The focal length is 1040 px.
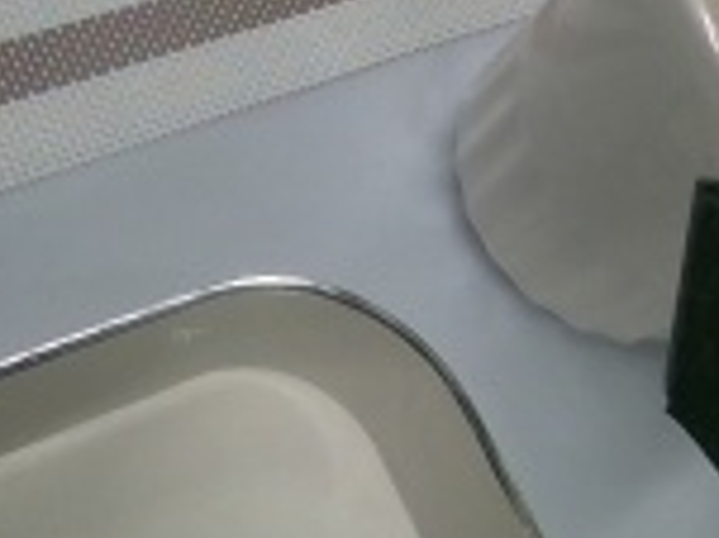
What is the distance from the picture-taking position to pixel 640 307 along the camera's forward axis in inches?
6.89

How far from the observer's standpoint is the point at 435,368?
0.152m

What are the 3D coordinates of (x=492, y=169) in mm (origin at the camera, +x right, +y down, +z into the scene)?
(22, -17, 179)

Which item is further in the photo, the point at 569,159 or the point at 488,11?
the point at 488,11

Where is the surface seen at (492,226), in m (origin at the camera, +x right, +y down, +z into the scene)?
(0.022, -0.008, 0.182)

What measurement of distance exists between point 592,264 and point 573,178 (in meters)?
0.016

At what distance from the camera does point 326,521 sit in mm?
160

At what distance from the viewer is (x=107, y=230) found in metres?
0.165

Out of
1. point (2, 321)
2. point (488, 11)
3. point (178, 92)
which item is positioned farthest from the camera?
point (488, 11)

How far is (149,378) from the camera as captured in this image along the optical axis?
5.96 inches

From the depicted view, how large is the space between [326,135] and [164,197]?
0.033 meters

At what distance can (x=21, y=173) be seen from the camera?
16.2 cm

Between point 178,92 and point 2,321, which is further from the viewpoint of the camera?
point 178,92

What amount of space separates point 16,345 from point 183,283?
0.094ft

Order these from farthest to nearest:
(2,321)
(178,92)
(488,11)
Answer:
(488,11) > (178,92) > (2,321)

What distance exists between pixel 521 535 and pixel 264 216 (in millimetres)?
65

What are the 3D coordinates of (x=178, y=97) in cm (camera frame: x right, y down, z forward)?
(-3.2, -3.0, 17.8)

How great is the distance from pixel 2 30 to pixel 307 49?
5.6cm

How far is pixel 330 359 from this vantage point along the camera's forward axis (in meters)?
0.157

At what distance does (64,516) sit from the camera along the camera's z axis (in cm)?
14.6

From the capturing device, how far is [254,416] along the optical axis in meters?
0.159
